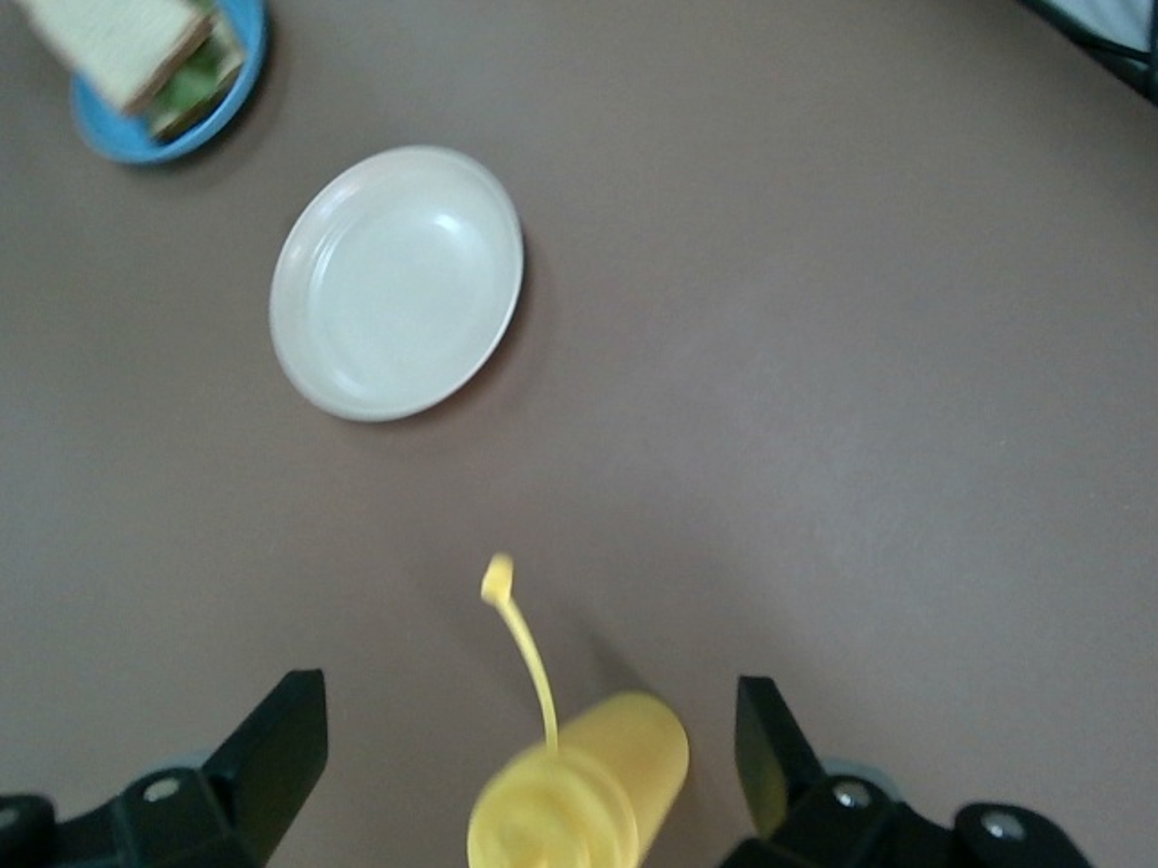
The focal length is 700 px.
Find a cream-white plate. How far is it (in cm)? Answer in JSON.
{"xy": [400, 263], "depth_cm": 50.9}
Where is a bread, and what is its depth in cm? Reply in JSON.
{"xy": [127, 46], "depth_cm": 54.3}
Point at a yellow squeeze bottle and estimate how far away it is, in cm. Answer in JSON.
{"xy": [585, 796], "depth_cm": 24.9}
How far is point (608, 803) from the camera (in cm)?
25.1
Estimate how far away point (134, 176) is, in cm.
61.6
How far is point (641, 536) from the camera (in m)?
0.430
